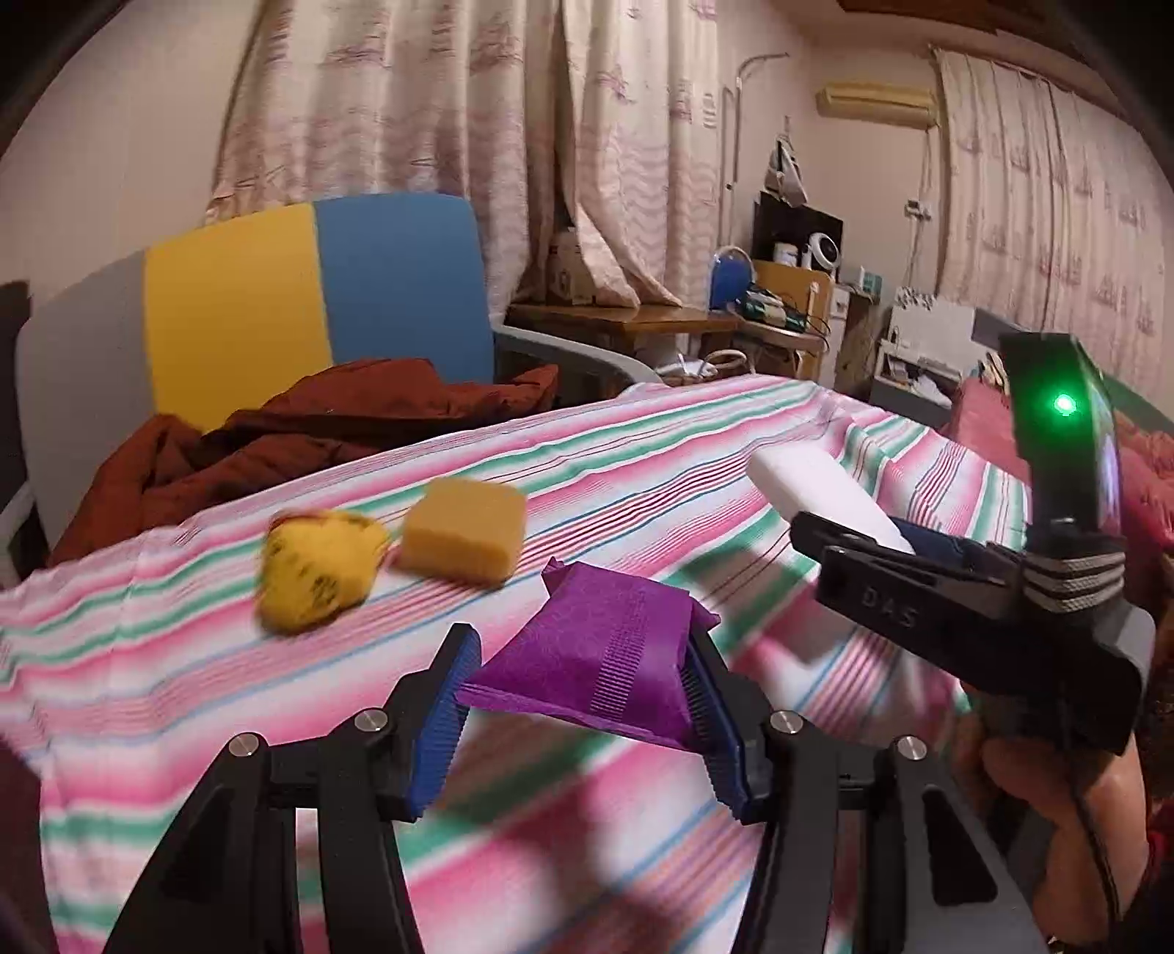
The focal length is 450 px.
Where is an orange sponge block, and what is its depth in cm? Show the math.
Position in the image: (467, 533)
Endpoints: (403, 519), (524, 542)
Size in pixels = sqrt((524 - 403)^2 + (542 - 519)^2) = 123 px
Actual size: about 6.5 cm
Depth = focal length * actual size / size in pixels = 450 * 6.5 / 123 = 23.8 cm
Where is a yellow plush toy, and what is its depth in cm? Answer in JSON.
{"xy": [316, 566], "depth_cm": 18.2}
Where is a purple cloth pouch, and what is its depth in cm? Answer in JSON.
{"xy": [595, 654], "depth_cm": 9.7}
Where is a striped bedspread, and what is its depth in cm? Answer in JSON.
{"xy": [221, 661], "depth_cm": 16.3}
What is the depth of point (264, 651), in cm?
17.4
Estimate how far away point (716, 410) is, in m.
0.489
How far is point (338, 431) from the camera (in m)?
0.431
